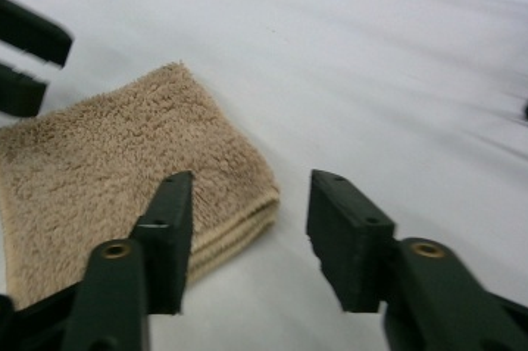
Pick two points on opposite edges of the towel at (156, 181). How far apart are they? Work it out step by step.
Real span: about 12.8 cm
Edges: (5, 239), (252, 146)
Span in pixels = sqrt((252 - 5)^2 + (239 - 146)^2) = 264 px
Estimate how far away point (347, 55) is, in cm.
21.2
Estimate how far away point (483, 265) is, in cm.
12.9
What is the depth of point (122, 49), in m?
0.26
